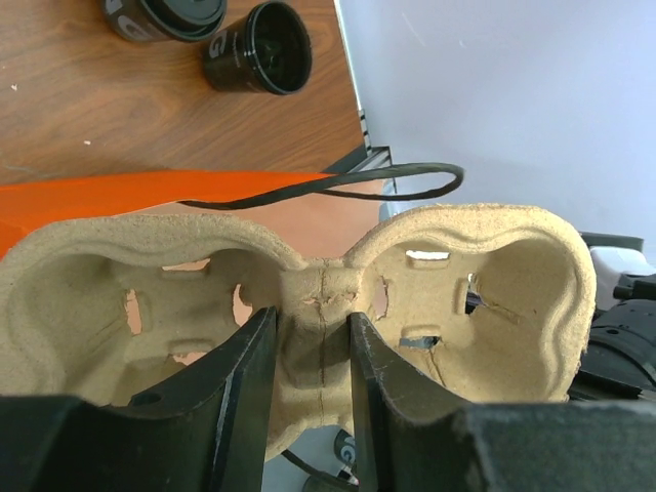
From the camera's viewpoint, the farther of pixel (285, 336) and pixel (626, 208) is pixel (626, 208).
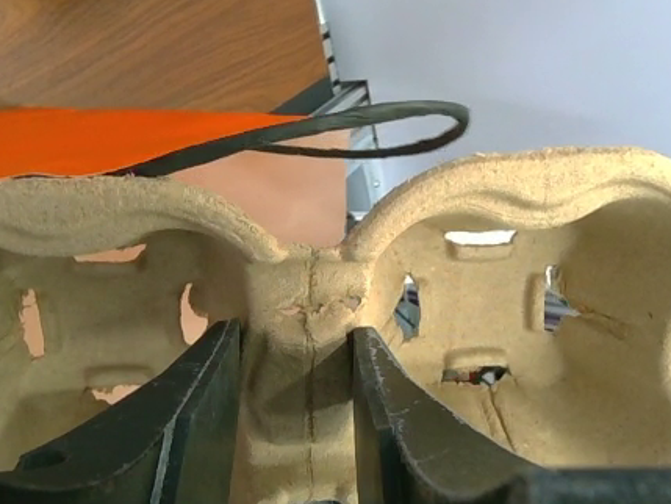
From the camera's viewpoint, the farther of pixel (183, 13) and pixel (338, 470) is pixel (183, 13).
